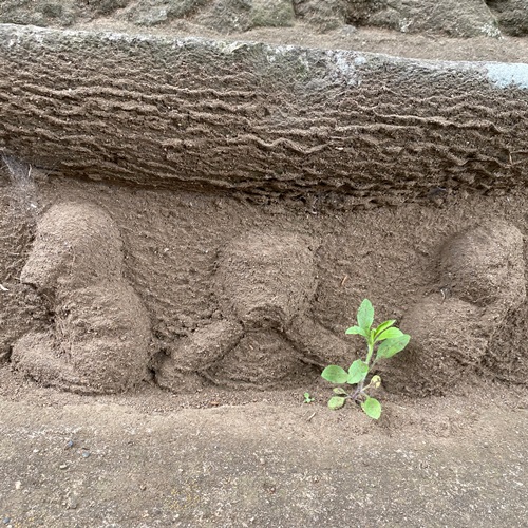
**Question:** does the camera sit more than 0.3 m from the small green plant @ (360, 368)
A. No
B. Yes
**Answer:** B.

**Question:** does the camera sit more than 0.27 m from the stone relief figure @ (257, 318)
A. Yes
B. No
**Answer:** A.

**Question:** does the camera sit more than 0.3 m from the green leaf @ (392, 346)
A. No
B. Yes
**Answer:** B.

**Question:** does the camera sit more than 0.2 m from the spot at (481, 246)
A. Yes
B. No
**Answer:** A.

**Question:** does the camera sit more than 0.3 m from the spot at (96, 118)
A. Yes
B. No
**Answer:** A.

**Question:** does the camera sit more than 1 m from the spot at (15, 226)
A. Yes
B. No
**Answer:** B.

